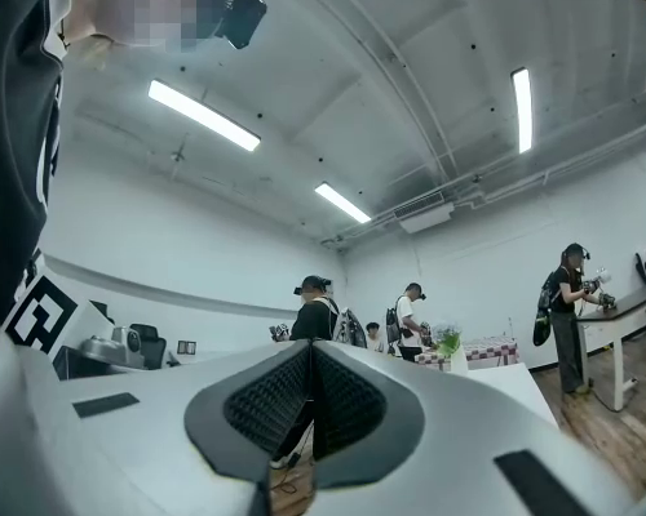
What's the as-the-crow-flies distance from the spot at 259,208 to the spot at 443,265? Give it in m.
3.67 m

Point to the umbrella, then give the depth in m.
not in view

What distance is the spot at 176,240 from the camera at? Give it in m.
2.32 m

